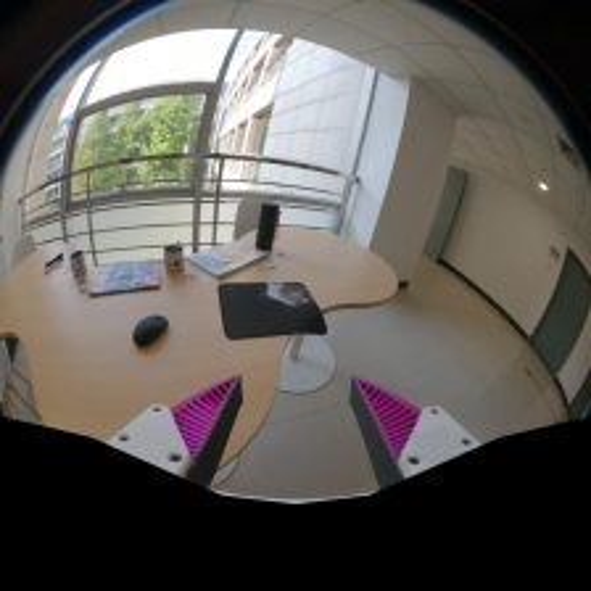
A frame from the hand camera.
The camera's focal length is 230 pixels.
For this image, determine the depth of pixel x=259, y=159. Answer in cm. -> 173.2 cm
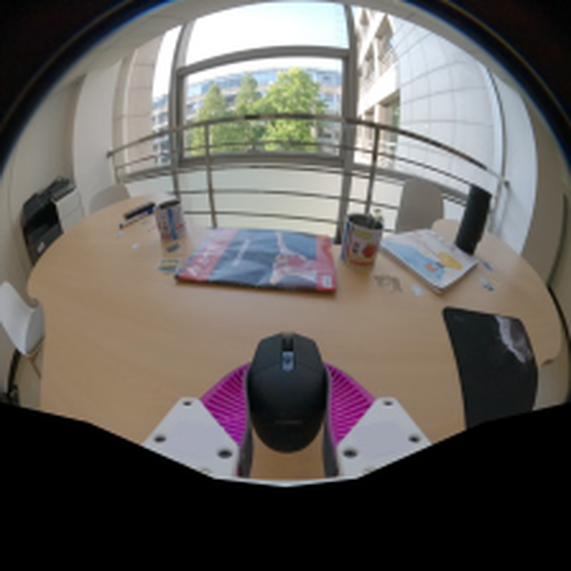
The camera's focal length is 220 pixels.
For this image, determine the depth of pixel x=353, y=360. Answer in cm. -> 25.3 cm
